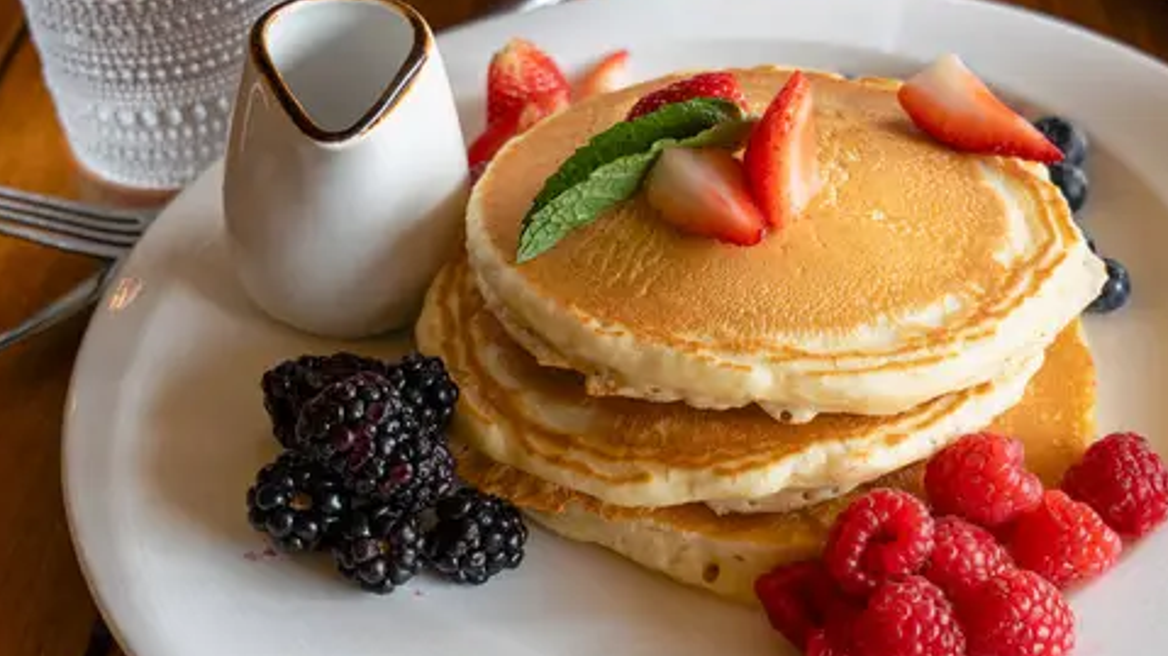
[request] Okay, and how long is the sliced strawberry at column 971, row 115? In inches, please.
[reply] around 1.6in
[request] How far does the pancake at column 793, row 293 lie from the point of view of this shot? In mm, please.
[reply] Somewhere near 501mm.
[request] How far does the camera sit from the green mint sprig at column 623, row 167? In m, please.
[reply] It's about 0.514m away.
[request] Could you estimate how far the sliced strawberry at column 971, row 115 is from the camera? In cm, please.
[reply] 54.0cm, roughly.
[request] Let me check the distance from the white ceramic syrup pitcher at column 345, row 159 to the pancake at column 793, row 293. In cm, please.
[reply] About 10.9cm, straight-line.
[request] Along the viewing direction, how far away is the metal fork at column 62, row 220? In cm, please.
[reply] I'd say 59.6cm.
